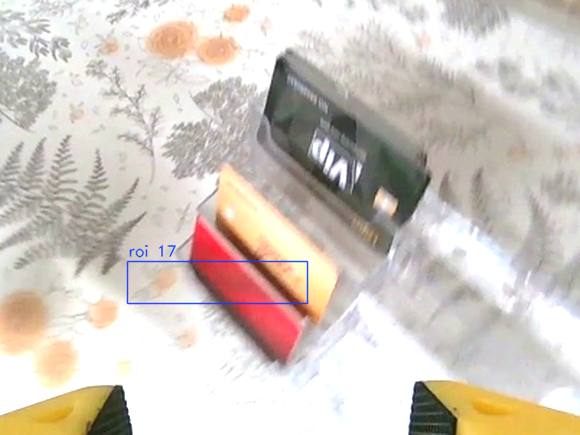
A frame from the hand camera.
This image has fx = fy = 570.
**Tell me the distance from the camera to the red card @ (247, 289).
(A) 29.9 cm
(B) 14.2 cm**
(A) 29.9 cm

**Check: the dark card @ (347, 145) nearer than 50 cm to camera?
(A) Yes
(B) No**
(A) Yes

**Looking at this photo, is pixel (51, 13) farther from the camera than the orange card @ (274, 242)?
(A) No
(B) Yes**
(B) Yes

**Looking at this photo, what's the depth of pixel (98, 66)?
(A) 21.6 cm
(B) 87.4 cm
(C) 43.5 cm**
(C) 43.5 cm

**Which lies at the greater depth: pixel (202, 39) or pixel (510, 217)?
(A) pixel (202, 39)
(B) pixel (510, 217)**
(A) pixel (202, 39)

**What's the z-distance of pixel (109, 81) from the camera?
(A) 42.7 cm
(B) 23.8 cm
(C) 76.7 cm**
(A) 42.7 cm

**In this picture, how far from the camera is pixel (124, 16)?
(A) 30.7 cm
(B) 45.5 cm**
(B) 45.5 cm

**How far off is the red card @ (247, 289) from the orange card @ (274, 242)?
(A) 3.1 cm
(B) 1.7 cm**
(A) 3.1 cm

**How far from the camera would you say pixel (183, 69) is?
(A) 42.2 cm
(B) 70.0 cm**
(A) 42.2 cm

